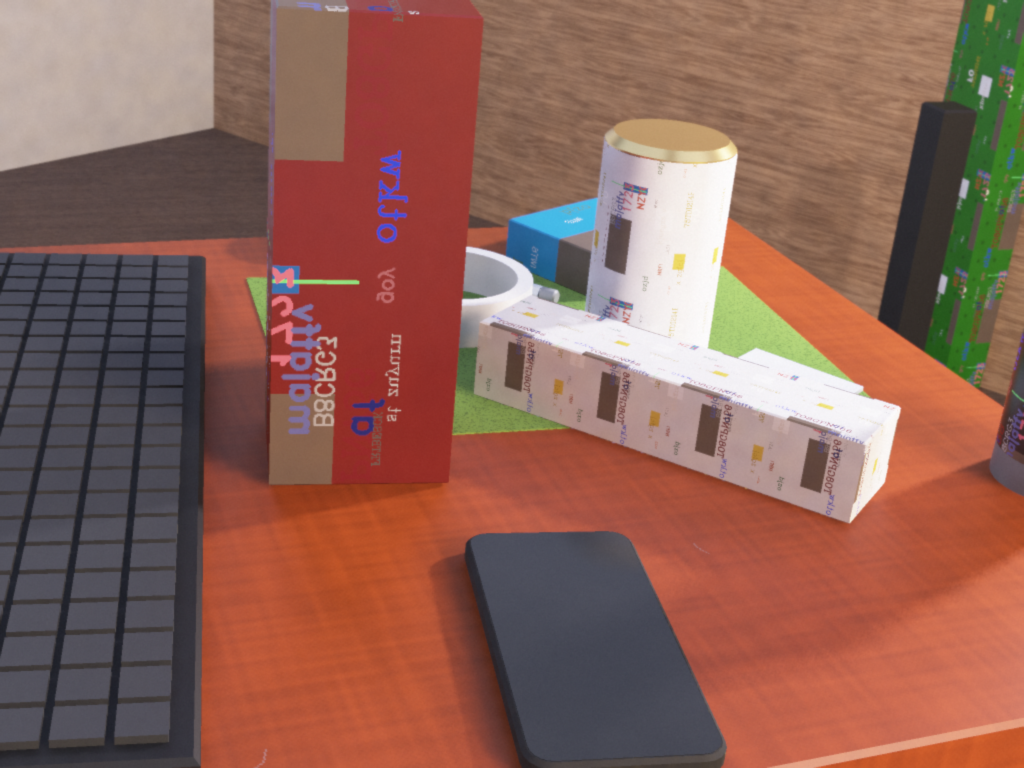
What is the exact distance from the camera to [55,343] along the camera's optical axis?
69.1 cm

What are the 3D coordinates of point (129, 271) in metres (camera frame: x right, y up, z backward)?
(-0.205, 0.060, -0.782)

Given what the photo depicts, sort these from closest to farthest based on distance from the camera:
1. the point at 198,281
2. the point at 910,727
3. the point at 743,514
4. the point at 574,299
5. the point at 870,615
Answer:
the point at 910,727 < the point at 870,615 < the point at 743,514 < the point at 198,281 < the point at 574,299

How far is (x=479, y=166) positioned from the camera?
3.749 metres

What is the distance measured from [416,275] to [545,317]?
0.439 feet

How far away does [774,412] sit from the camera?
63.4cm

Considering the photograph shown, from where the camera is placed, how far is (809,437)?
62.7cm

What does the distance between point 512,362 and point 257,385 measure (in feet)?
0.409

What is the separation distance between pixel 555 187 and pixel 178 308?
2.923 meters

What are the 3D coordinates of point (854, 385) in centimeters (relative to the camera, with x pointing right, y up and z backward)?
(17.9, -0.1, -76.1)

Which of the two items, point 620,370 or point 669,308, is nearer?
point 620,370

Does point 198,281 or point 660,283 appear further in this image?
point 198,281

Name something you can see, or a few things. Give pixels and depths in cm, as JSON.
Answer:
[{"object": "box", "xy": [688, 405], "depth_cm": 65.3}]

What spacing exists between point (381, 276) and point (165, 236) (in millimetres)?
3006

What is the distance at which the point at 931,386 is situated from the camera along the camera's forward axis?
776 mm

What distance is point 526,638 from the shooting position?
52.0cm

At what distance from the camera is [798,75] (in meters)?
3.125

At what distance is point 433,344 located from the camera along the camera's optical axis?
60.3 cm
